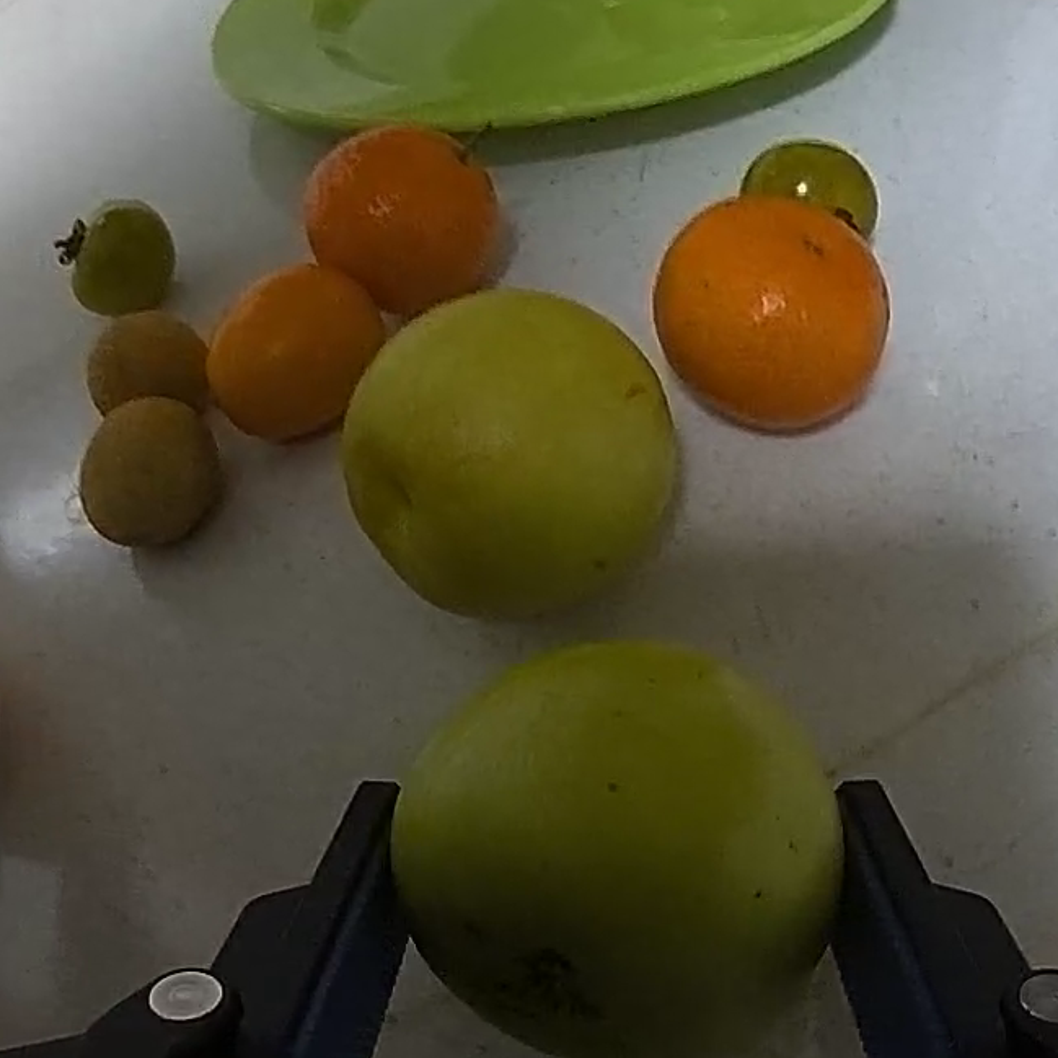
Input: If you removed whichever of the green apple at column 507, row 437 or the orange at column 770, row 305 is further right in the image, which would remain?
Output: the green apple
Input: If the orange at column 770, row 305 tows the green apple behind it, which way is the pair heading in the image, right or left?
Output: right
